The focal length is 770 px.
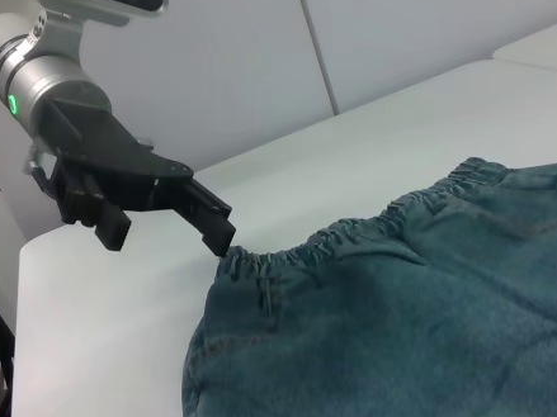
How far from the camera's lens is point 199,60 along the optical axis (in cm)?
85.0

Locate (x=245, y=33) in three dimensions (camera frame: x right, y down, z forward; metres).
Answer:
(-0.037, -0.195, 0.851)

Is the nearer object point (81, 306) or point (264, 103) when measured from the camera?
point (81, 306)

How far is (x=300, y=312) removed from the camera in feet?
1.660

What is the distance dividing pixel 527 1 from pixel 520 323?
2.037 feet

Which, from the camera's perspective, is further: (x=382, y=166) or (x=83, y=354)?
(x=382, y=166)

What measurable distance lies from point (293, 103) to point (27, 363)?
445 mm

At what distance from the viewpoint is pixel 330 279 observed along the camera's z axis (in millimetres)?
526

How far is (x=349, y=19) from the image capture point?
0.877m

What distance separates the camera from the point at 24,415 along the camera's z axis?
1.713ft

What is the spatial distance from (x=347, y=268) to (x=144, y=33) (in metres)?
0.418

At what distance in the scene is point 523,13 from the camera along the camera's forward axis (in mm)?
930

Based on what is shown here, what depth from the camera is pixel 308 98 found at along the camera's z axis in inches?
35.60

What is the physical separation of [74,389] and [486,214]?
0.307m

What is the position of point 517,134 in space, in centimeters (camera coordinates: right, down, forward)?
(21.1, -6.5, 68.1)

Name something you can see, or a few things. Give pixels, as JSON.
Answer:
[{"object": "waist band", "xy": [335, 240]}]

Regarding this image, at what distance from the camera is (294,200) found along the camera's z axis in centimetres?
71.3

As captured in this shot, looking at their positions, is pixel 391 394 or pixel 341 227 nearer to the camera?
pixel 391 394
